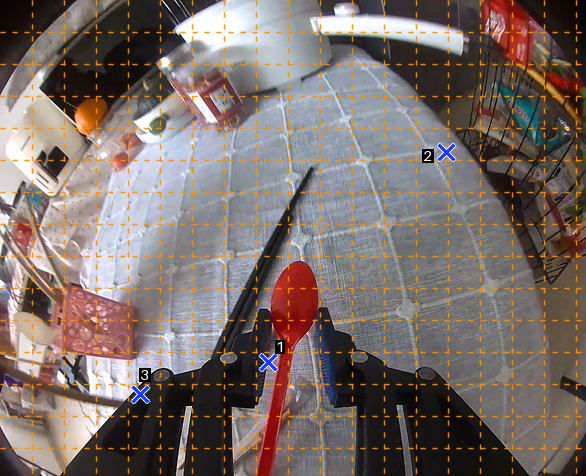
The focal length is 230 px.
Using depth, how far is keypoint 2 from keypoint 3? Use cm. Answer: 28.0 centimetres
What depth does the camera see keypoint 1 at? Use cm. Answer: 15.8 centimetres
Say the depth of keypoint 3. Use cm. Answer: 5.1 centimetres
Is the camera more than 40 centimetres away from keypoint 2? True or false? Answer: false
